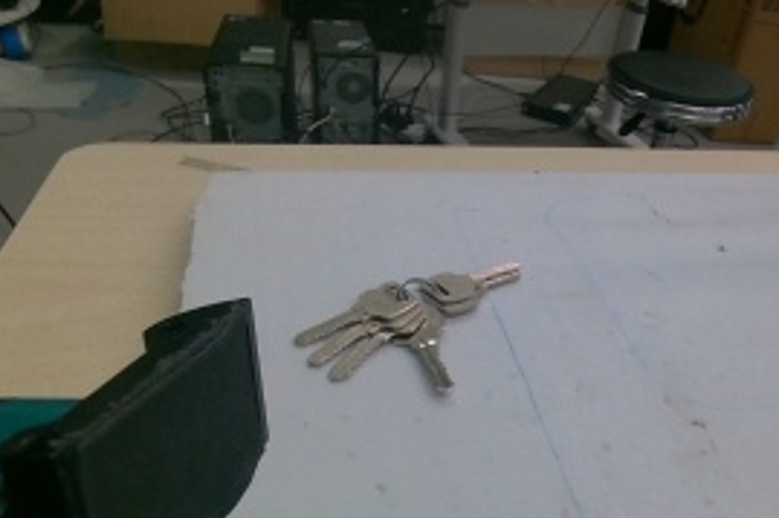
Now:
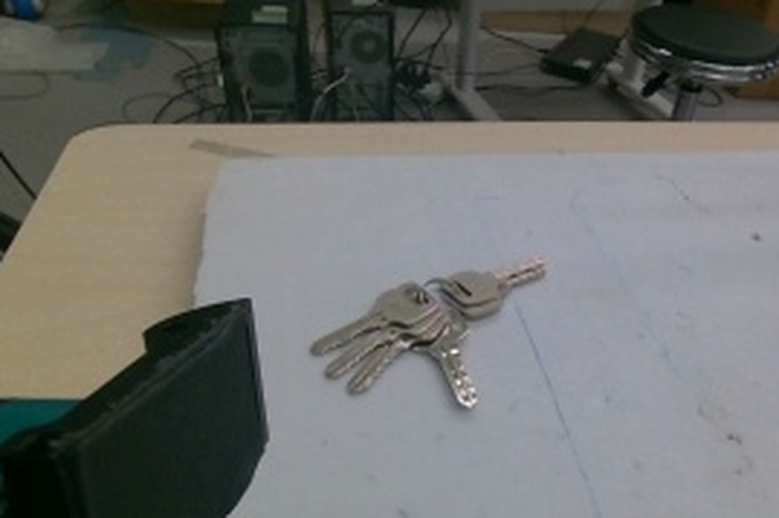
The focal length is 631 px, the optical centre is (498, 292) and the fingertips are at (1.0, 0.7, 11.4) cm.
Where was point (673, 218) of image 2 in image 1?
[642, 231]
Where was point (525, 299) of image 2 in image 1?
[500, 298]
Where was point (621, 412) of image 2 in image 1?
[591, 399]
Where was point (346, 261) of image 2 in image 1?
[329, 263]
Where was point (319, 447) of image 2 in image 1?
[302, 427]
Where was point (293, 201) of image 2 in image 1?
[279, 210]
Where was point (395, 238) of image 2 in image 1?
[377, 244]
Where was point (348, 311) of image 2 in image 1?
[331, 306]
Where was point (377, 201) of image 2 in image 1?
[360, 211]
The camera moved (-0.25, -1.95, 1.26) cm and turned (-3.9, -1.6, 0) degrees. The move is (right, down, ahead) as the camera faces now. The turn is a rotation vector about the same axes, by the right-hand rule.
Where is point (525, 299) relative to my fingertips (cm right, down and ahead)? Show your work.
Match in image 1: (500, 298)
Lens distortion: small
Corrected for the turn = (500, 298) rotated by (3.9, 1.6, 0) degrees = (518, 255)
Disparity in y = 255 − 299 = -44 px
Pixels from centre = 255 − 292 = -37 px
Depth = (focal length × move down − pixels from centre × move ahead) / disparity = (631 × (-1.95) − (-37) × 1.26) / (-44) = (-1230.45 − (-46.62)) / (-44) = -1183.83 / (-44) = 26.9 cm
Right of the camera = (x − centre x) × depth / focal length = (525 − 498) × 26.9 / 631 = 1.2 cm
Down from the camera = (y − centre y) × depth / focal length = (299 − 292) × 26.9 / 631 = 0.3 cm
Offset = (right, down, depth) − fingertips = (1.2, 0.3, 26.9) − (1.0, 0.7, 11.4) = (0.2, -0.4, 15.5) cm
Between the fingers? no
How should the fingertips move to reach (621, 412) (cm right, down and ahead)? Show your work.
Match in image 1: (591, 399)
Lens distortion: small
Corrected for the turn = (591, 399) rotated by (3.9, 1.6, 0) degrees = (608, 356)
Disparity in y = 356 − 412 = -56 px
Pixels from centre = 356 − 292 = 64 px
Depth = (focal length × move down − pixels from centre × move ahead) / disparity = (631 × (-1.95) − 64 × 1.26) / (-56) = (-1230.45 − 80.64) / (-56) = -1311.09 / (-56) = 23.4 cm
Right of the camera = (x − centre x) × depth / focal length = (621 − 498) × 23.4 / 631 = 4.6 cm
Down from the camera = (y − centre y) × depth / focal length = (412 − 292) × 23.4 / 631 = 4.5 cm
Offset = (right, down, depth) − fingertips = (4.6, 4.5, 23.4) − (1.0, 0.7, 11.4) = (3.6, 3.8, 12.0) cm
Between the fingers? no
